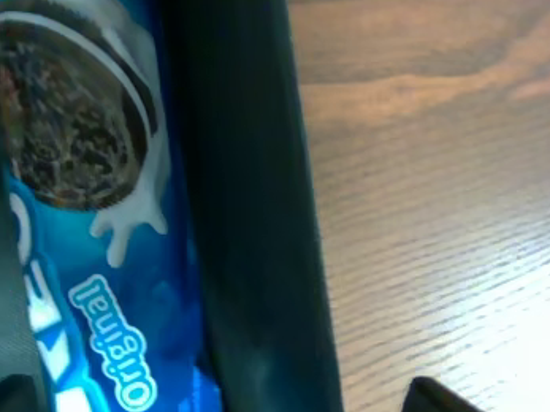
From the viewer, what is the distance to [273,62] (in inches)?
3.73

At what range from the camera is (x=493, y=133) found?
0.742 ft

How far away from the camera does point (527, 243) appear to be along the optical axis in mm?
238

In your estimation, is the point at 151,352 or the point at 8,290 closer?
the point at 151,352

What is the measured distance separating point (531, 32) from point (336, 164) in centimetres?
11.3

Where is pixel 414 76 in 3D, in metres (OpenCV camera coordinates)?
(0.052, -0.049, 0.205)

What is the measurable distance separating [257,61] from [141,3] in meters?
0.04

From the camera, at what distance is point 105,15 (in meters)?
0.11

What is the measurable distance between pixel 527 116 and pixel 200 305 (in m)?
0.18

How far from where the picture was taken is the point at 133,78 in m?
0.11

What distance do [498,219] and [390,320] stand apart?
6.7cm

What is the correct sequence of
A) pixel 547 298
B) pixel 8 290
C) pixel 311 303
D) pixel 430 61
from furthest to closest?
pixel 547 298, pixel 430 61, pixel 8 290, pixel 311 303

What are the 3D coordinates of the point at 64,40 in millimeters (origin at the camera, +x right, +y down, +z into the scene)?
(-44, -35, 104)

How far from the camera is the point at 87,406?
0.359ft

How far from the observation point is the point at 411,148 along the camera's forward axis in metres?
0.21

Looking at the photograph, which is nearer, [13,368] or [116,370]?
[116,370]

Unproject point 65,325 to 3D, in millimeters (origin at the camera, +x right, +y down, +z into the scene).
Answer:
(-46, 26, 108)

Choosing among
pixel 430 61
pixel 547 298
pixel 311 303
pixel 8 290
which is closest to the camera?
pixel 311 303

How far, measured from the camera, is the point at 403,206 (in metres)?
0.20

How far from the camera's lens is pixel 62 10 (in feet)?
0.34

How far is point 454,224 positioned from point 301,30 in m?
0.10

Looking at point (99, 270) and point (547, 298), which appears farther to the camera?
point (547, 298)

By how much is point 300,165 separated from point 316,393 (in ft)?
0.15
